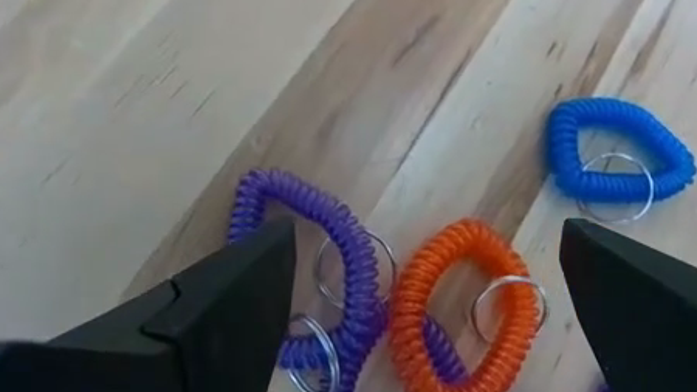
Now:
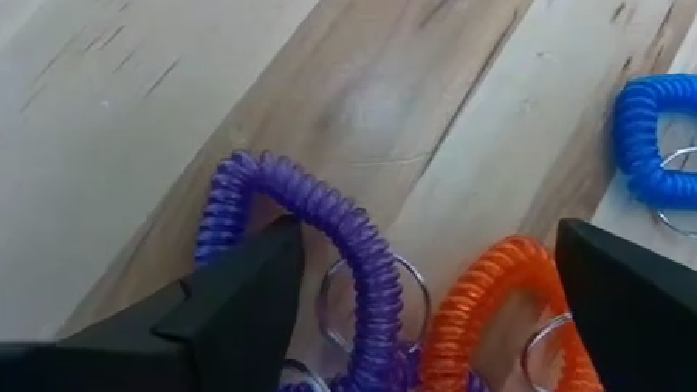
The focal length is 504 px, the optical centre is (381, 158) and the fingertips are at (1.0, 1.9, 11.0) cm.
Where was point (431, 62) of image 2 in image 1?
[402, 90]
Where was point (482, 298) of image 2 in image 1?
[438, 266]
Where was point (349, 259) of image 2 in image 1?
[337, 242]
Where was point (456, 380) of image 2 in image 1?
[415, 329]
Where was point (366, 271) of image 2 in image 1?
[350, 250]
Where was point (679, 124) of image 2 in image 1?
[601, 135]
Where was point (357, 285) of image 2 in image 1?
[344, 260]
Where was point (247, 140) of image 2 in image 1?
[264, 149]
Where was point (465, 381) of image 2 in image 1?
[423, 327]
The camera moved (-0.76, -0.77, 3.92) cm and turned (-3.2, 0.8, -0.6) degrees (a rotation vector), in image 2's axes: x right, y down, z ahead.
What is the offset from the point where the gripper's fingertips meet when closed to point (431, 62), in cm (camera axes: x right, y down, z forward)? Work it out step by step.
In image 1: (402, 90)
Lens distortion: small
Without the rotation = (402, 90) rotated by (3.2, -0.8, 0.6) degrees = (396, 61)
Parallax in x = 396 − 431 = -35 px
Pixels from centre = 396 − 381 = 15 px
Depth = (focal length × move right − pixels from centre × move ahead) ÷ parallax = (504 × (-0.76) − 15 × 3.92) ÷ (-35) = (-383.04 − 58.8) ÷ (-35) = -441.84 ÷ (-35) = 12.6 cm
Right of the camera = (x − centre x) × depth ÷ focal length = (431 − 381) × 12.6 ÷ 504 = 1.2 cm
Down from the camera = (y − centre y) × depth ÷ focal length = (62 − 158) × 12.6 ÷ 504 = -2.4 cm
Offset = (right, down, depth) − fingertips = (1.2, -2.4, 12.6) − (1.0, 1.9, 11.0) = (0.2, -4.3, 1.6) cm
Is that point where the fingertips would close? no
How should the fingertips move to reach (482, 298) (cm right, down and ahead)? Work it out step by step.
In image 1: (438, 266)
Lens distortion: small
Without the rotation = (438, 266) rotated by (3.2, -0.8, 0.6) degrees = (429, 237)
Parallax in y = 237 − 298 = -61 px
Pixels from centre = 237 − 158 = 79 px
Depth = (focal length × move down − pixels from centre × move ahead) ÷ parallax = (504 × (-0.77) − 79 × 3.92) ÷ (-61) = (-388.08 − 309.68) ÷ (-61) = -697.76 ÷ (-61) = 11.4 cm
Right of the camera = (x − centre x) × depth ÷ focal length = (482 − 381) × 11.4 ÷ 504 = 2.3 cm
Down from the camera = (y − centre y) × depth ÷ focal length = (298 − 158) × 11.4 ÷ 504 = 3.2 cm
Offset = (right, down, depth) − fingertips = (2.3, 3.2, 11.4) − (1.0, 1.9, 11.0) = (1.3, 1.3, 0.4) cm
Is that point where the fingertips would close? maybe
